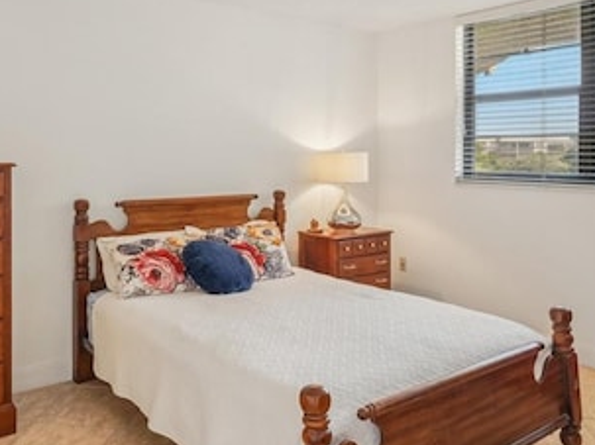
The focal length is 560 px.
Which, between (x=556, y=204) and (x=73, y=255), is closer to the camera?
(x=73, y=255)

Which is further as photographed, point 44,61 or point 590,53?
point 590,53

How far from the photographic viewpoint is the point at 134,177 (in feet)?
11.4

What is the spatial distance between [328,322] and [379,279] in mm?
1840

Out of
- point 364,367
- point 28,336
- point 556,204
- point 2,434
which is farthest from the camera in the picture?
point 556,204

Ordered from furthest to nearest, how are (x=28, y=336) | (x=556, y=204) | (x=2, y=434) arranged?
(x=556, y=204) > (x=28, y=336) > (x=2, y=434)

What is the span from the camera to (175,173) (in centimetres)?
366

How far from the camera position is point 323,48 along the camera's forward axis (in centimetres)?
445

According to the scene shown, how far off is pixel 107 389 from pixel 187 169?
56.5 inches

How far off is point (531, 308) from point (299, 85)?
2294mm

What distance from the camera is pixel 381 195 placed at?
196 inches

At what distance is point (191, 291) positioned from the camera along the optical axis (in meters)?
3.11

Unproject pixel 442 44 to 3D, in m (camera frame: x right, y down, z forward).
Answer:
(1.13, -1.42, 4.38)

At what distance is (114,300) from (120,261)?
22cm

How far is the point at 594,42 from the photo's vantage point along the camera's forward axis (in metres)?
3.67

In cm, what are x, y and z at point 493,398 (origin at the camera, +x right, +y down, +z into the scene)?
(74, 66, 232)

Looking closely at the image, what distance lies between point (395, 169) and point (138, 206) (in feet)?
7.65

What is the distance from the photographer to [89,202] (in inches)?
129

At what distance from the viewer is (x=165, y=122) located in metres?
3.57

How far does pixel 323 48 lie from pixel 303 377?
315cm

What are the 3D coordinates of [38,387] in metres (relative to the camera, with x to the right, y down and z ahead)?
(-1.50, 0.94, 3.22)

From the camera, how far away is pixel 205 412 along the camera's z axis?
7.15 feet

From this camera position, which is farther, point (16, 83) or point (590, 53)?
point (590, 53)
